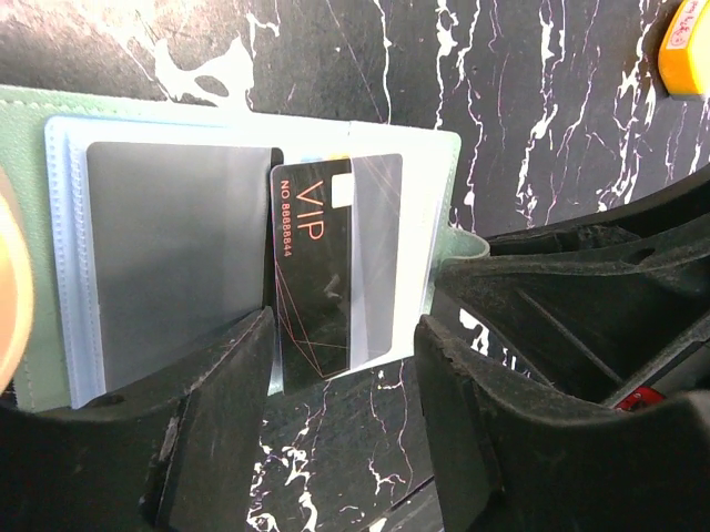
If I'm looking through this camera, how far away is the point at 403,273, in cm? Answer: That's 18.2 centimetres.
Tell me how far into the scene the point at 288,118 sits, measured from the camera. Give it in cm. Answer: Depth: 13.9 centimetres.
At what distance from the camera does the point at 509,258 appear, in cm? Answer: Close to 17.0 centimetres.
